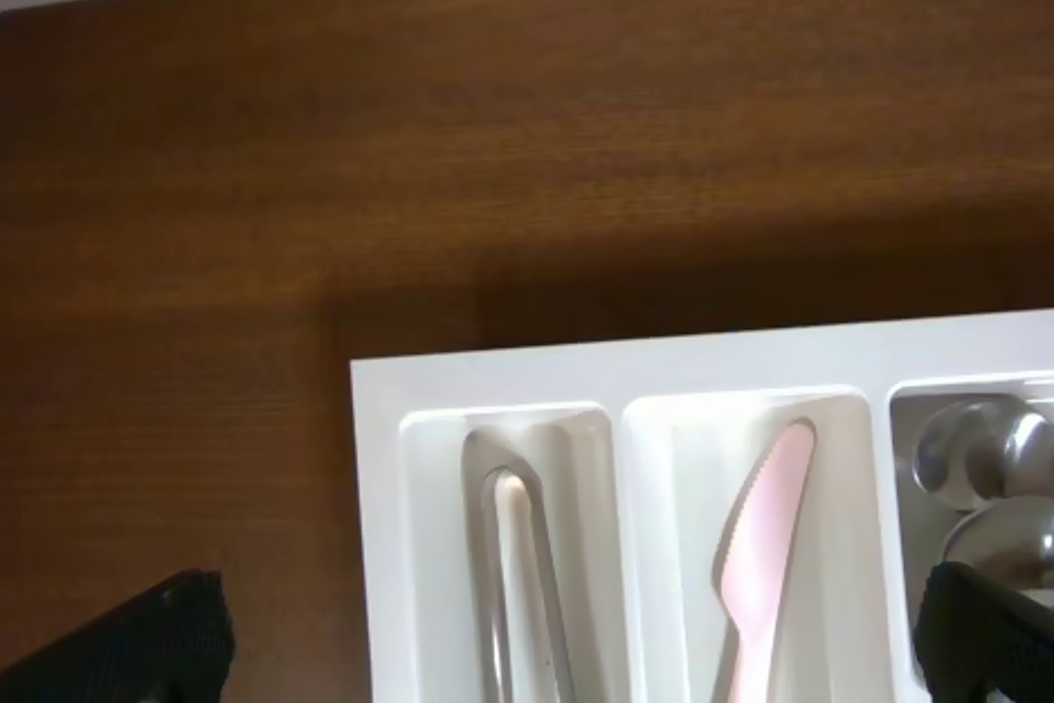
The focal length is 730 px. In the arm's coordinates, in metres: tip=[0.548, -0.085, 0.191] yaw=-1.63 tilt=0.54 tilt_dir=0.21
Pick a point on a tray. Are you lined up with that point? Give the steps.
Tray: pixel (639, 421)
Where the gripper would land: (653, 468)
Offset right in the image ≈ -0.004 m
Offset up in the image ≈ 0.018 m
Image right, in the arm's axes = (cos(yaw), sin(yaw)) = (cos(-1.63), sin(-1.63)) = (-0.059, -0.998)
Image up, in the arm's axes = (-sin(yaw), cos(yaw)) = (0.998, -0.059)
Move = offset right × image right + offset up × image up = -0.004 × (-0.059, -0.998) + 0.018 × (0.998, -0.059) = (0.018, 0.003) m
Goal = tip + move = (0.548, -0.085) + (0.018, 0.003) = (0.566, -0.082) m
Distance to move = √(0.018² + 0.003²) = 0.018 m
Lined up (within 0.02 m)? 0.018 < 0.02, so yes
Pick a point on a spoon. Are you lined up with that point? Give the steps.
Spoon: pixel (994, 450)
Where the gripper would land: (653, 468)
Offset right in the image ≈ 0.120 m
Offset up in the image ≈ 0.009 m
Image right, in the arm's axes = (cos(yaw), sin(yaw)) = (cos(-1.63), sin(-1.63)) = (-0.059, -0.998)
Image up, in the arm's axes = (-sin(yaw), cos(yaw)) = (0.998, -0.059)
Move = offset right × image right + offset up × image up = 0.120 × (-0.059, -0.998) + 0.009 × (0.998, -0.059) = (0.002, -0.120) m
Goal = tip + move = (0.548, -0.085) + (0.002, -0.120) = (0.550, -0.205) m
Distance to move = √(0.002² + (-0.120)²) = 0.120 m
Lined up (within 0.02 m)? 0.120 ≥ 0.02, so no
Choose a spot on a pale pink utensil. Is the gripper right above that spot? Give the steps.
Pale pink utensil: pixel (760, 546)
Where the gripper would land: (653, 468)
Offset right in the image ≈ 0.040 m
Offset up in the image ≈ -0.030 m
Image right, in the arm's axes = (cos(yaw), sin(yaw)) = (cos(-1.63), sin(-1.63)) = (-0.059, -0.998)
Image up, in the arm's axes = (-sin(yaw), cos(yaw)) = (0.998, -0.059)
Move = offset right × image right + offset up × image up = 0.040 × (-0.059, -0.998) + (-0.030) × (0.998, -0.059) = (-0.032, -0.038) m
Goal = tip + move = (0.548, -0.085) + (-0.032, -0.038) = (0.516, -0.123) m
Distance to move = √((-0.032)² + (-0.038)²) = 0.050 m
Lined up (within 0.02 m)? 0.050 ≥ 0.02, so no
